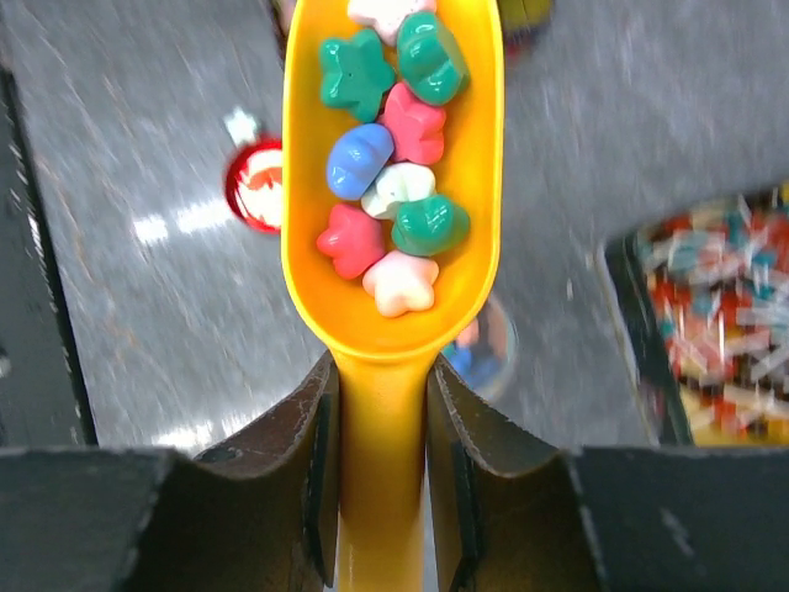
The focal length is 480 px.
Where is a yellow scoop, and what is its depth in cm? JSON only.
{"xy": [385, 357], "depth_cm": 12.2}
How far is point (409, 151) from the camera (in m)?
0.14
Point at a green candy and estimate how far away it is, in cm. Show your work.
Pixel: (358, 73)
Edges: (356, 34), (359, 120)
Apparent size = √((359 - 356)² + (120 - 34)²) = 86 px
True size ≈ 2.3 cm
Distance = focal length · true size / apparent size = 480 · 2.3 / 86 = 12.8 cm
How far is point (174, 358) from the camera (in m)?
0.34
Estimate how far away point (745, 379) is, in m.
0.32
